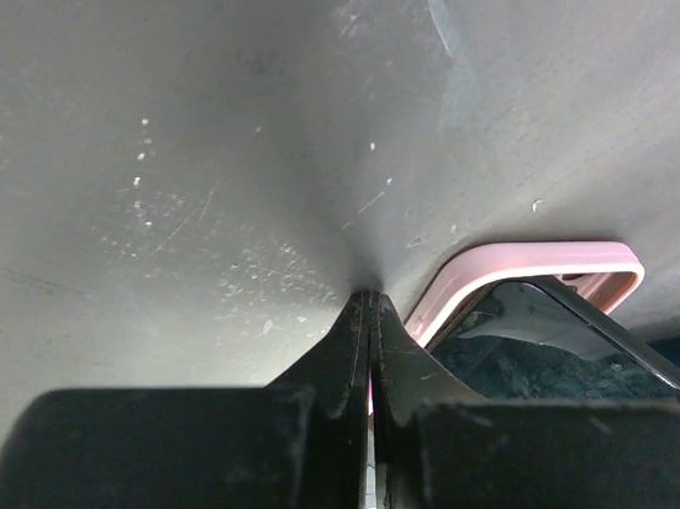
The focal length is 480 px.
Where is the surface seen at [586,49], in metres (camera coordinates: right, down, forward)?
(0.048, -0.040, 0.090)

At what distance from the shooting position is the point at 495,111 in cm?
9.8

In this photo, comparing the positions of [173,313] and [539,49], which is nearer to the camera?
[539,49]

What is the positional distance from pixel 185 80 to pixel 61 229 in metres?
0.043

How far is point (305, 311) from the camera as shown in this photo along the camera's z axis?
0.479ft

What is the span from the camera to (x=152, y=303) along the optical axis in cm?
12.4

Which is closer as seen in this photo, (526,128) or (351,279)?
(526,128)

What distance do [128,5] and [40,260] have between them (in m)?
0.060

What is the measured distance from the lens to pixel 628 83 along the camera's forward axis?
0.100m

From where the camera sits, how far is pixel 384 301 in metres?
0.135

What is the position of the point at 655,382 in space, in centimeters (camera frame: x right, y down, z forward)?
(9.2, 3.8, 13.6)

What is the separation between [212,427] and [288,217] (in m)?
0.079

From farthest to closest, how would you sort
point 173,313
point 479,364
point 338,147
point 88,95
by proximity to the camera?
point 479,364 > point 173,313 > point 338,147 > point 88,95

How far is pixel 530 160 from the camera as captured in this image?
11.4 centimetres

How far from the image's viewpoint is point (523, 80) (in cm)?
9.3

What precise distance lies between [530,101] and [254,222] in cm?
6.5

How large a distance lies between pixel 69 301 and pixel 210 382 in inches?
2.62

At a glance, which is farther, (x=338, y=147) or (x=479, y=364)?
(x=479, y=364)

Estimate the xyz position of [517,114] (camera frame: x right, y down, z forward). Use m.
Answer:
(0.038, -0.030, 0.100)

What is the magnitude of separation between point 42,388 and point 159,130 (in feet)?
0.339

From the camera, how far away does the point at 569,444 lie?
0.103 ft

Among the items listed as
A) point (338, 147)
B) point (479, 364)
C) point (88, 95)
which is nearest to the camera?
point (88, 95)

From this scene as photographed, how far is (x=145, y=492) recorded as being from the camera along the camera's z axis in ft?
0.103
